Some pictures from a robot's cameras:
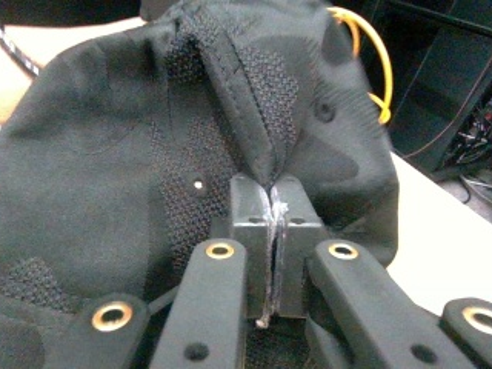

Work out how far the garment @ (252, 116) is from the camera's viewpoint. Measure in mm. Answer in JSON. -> {"answer_mm": 103}
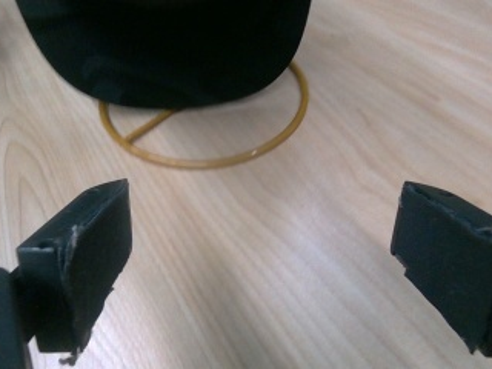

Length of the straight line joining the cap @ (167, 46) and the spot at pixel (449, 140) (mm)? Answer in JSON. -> {"answer_mm": 196}
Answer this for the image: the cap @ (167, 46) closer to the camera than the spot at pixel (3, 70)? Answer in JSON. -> {"answer": true}
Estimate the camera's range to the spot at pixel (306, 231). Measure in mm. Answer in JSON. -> {"answer_mm": 186}
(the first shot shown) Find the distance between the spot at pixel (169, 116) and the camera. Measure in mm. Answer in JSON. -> {"answer_mm": 114}
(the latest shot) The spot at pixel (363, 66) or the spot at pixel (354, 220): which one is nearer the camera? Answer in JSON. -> {"answer": "spot at pixel (354, 220)"}
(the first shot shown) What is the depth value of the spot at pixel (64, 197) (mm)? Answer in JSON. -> {"answer_mm": 101}
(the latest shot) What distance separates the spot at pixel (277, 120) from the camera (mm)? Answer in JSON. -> {"answer_mm": 239}
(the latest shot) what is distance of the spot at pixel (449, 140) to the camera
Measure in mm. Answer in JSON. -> {"answer_mm": 229}
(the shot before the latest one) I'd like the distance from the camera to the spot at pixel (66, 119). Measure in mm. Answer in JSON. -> {"answer_mm": 107}
